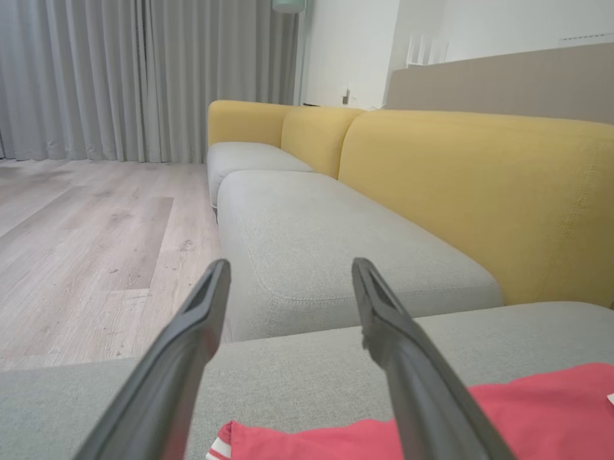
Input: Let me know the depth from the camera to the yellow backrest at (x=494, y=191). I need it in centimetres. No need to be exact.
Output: approximately 78 cm
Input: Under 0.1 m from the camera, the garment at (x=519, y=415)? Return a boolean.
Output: false
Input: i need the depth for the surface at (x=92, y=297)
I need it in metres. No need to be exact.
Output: approximately 1.00 m
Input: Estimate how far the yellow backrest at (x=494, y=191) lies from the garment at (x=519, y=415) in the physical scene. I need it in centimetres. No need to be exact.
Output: approximately 63 cm
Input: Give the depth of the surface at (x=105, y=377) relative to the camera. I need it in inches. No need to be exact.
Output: approximately 12 in
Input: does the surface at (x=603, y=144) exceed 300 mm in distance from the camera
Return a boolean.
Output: true
